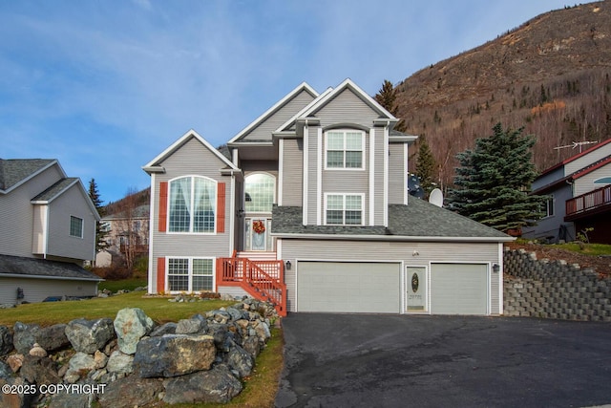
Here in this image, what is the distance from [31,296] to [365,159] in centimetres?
1586

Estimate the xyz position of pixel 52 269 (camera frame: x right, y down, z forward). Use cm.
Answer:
(-1203, 313, 2114)

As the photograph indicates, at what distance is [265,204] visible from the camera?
68.5 ft

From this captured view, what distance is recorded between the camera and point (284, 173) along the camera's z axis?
19.1 m

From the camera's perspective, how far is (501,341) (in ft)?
37.6

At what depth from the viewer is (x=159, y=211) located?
18766 millimetres

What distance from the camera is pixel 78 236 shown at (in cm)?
2433

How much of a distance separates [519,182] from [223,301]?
17238 millimetres

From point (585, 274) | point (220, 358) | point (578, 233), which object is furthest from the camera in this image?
point (578, 233)

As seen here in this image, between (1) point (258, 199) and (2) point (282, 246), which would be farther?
(1) point (258, 199)

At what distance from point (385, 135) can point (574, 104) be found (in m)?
77.3

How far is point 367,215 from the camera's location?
58.1ft

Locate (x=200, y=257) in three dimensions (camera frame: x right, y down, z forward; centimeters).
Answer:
(-440, 223, 1858)

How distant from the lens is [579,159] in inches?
1034

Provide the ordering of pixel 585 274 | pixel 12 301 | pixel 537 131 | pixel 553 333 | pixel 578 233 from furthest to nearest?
pixel 537 131
pixel 578 233
pixel 12 301
pixel 585 274
pixel 553 333

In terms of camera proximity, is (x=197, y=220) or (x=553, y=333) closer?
(x=553, y=333)

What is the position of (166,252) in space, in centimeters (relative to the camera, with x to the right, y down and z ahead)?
(-577, 202, 1850)

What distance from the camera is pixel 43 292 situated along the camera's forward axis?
67.5 ft

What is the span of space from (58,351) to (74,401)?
1934 millimetres

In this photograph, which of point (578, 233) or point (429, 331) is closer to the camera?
point (429, 331)

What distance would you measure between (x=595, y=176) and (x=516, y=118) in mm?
60331

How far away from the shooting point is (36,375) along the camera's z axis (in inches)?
379

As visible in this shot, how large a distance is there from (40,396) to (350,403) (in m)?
6.77
